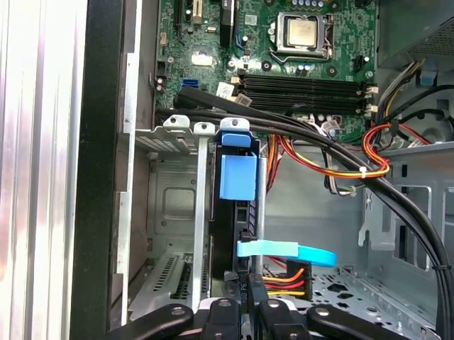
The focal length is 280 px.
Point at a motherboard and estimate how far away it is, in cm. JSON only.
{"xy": [284, 54], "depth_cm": 31.1}
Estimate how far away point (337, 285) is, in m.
0.286
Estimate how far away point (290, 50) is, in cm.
30.9
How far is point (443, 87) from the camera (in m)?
0.284
